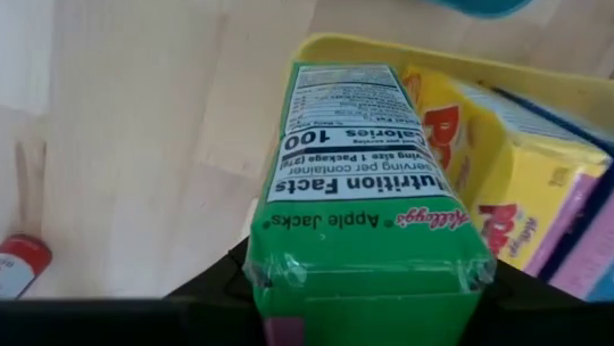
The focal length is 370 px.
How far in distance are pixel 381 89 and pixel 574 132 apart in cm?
9.6

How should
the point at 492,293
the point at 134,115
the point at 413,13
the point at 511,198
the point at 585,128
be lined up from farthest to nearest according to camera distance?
the point at 134,115
the point at 413,13
the point at 585,128
the point at 511,198
the point at 492,293

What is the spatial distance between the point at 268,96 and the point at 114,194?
132mm

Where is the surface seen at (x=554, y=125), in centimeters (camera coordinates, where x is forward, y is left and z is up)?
(14.2, -9.7, 1.9)

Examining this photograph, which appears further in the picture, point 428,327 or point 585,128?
point 585,128

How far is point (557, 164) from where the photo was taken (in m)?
0.123

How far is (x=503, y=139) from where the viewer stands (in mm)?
124

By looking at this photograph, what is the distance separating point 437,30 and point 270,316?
0.699 ft

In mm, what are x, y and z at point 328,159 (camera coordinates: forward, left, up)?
(76, -4, 3)

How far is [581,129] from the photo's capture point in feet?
0.499

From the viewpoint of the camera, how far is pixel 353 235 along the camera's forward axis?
0.061 meters

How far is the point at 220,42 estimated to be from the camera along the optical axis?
221 mm

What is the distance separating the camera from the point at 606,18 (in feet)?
0.731

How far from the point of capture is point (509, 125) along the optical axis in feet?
0.416

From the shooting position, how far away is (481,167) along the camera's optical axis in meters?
0.133

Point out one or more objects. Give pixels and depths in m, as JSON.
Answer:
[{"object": "green carton", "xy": [364, 203], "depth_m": 0.066}, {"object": "yellow carton", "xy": [487, 191], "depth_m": 0.130}]

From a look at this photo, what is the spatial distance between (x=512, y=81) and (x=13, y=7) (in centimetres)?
27.8

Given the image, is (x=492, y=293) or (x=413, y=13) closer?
(x=492, y=293)
